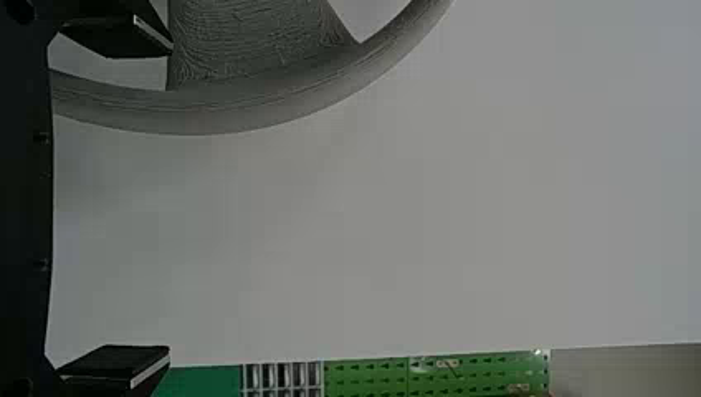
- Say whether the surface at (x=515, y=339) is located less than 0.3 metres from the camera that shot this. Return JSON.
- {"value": true}
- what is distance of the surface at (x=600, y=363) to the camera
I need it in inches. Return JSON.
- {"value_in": 51.6}
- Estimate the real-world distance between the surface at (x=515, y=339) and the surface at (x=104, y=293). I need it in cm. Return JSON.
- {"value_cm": 28.4}
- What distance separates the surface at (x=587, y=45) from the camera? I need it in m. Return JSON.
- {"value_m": 0.249}
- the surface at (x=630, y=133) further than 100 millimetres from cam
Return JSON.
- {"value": true}
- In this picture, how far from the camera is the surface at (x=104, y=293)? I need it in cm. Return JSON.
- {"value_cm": 23.3}
